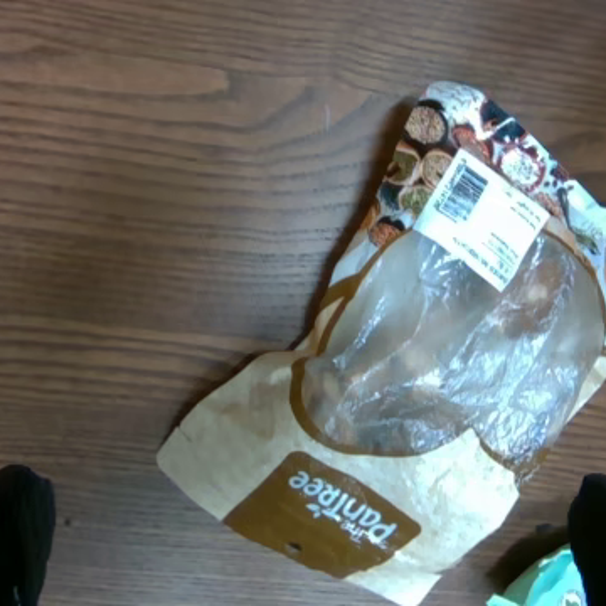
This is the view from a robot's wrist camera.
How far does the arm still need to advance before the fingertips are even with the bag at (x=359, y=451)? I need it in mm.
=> ~102 mm
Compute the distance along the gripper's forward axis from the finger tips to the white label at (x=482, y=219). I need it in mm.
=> ~139 mm
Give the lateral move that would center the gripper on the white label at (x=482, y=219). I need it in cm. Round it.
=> right by 7 cm
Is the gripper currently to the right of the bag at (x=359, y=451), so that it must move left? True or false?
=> false
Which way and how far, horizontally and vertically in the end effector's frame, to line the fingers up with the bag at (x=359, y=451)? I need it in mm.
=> right by 22 mm; down by 79 mm
